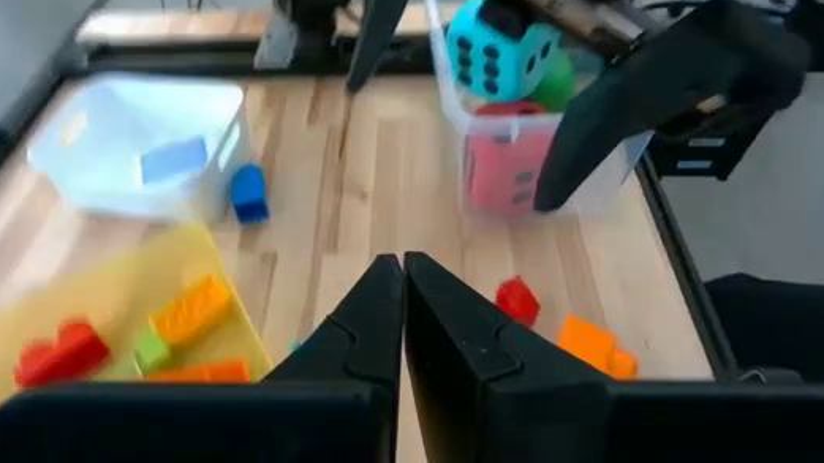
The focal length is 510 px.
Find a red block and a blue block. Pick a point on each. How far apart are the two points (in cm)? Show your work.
Red block: at (517, 301), depth ~ 41.5 cm
Blue block: at (247, 191), depth ~ 51.8 cm
Difference in the image plane ~ 25.6 cm
Depth difference = 51.8 - 41.5 = 10.3 cm
Straight-line distance = sqrt(difference in the image plane**2 + depth difference**2) = sqrt(25.6**2 + 10.3**2) = 27.6 cm
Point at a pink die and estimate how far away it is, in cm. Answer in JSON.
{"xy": [502, 166], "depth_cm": 44.8}
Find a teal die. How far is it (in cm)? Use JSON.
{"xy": [497, 49], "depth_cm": 45.8}
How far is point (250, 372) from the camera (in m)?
0.419
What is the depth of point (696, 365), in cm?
39.9
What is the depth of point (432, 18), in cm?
49.1
